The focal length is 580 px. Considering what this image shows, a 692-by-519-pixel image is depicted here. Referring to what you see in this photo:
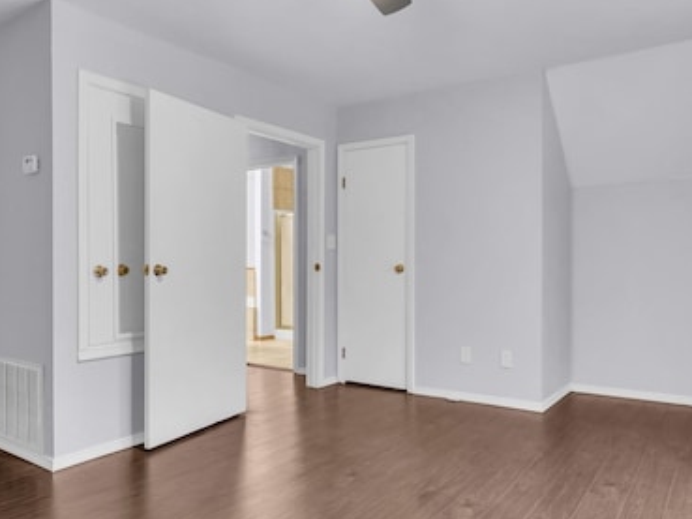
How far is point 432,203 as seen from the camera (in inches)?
174

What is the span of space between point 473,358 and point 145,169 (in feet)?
8.45

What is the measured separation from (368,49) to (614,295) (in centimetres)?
263

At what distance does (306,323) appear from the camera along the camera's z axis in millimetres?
5083

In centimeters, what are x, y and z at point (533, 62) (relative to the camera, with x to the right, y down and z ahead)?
(122, -128, 382)

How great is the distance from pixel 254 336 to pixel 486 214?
442cm

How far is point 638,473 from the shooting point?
2836 mm

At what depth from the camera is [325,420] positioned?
3.72 meters

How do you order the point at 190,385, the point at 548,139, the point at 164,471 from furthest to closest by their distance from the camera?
the point at 548,139
the point at 190,385
the point at 164,471

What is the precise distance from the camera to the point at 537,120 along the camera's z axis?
13.0ft

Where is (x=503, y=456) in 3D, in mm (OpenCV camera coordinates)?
(827, 1037, 3057)

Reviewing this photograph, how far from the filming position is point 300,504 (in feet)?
7.96

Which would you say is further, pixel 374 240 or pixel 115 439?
pixel 374 240

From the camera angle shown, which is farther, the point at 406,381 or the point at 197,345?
the point at 406,381

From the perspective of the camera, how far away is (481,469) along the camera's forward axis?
9.40ft

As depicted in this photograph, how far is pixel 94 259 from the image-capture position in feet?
10.1

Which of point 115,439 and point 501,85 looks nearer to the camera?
point 115,439

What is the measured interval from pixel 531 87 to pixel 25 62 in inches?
122

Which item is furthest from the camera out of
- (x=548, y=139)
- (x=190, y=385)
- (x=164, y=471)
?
(x=548, y=139)

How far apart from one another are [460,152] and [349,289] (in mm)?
1394

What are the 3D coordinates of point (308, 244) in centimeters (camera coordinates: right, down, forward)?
(-31, -12, 480)

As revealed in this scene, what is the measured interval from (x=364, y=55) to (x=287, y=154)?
1976 millimetres

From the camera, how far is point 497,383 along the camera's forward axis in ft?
13.5
